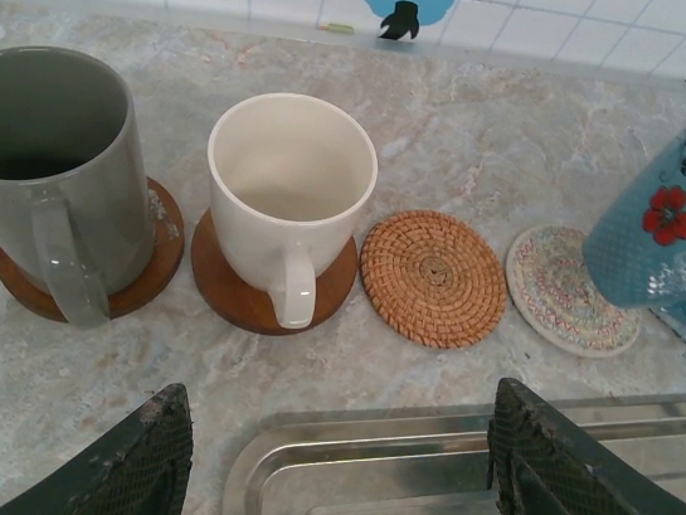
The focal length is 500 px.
### Pulling a string tight with the grey mug at pixel 40,154 as the anchor and the blue floral cup as the far end, which way does it stretch in the image, right or left?
right

### Someone directly in front of the camera, looking back at it, wants to face the blue floral cup. Should they turn left or right?
left

### If someone said the camera shows the grey mug at pixel 40,154 on the gripper's right, would you agree or disagree?
disagree

